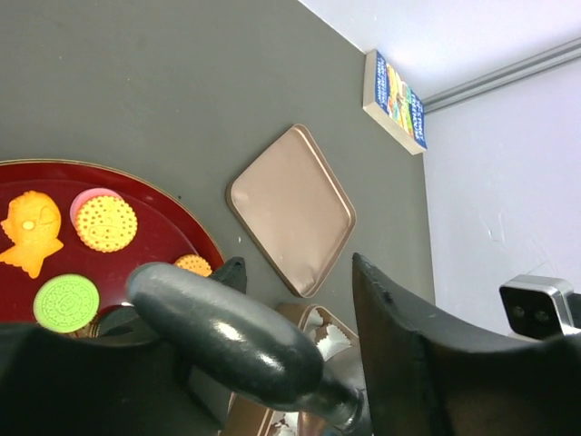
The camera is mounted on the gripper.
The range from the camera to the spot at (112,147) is 32.7 centimeters.
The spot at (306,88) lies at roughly 54.9 centimeters from the camera.
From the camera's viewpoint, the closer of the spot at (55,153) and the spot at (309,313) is the spot at (55,153).
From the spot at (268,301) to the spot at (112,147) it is 24.0 centimeters.
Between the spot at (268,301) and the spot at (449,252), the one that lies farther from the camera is the spot at (449,252).
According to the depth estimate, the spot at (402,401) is 7.7 centimeters from the camera.
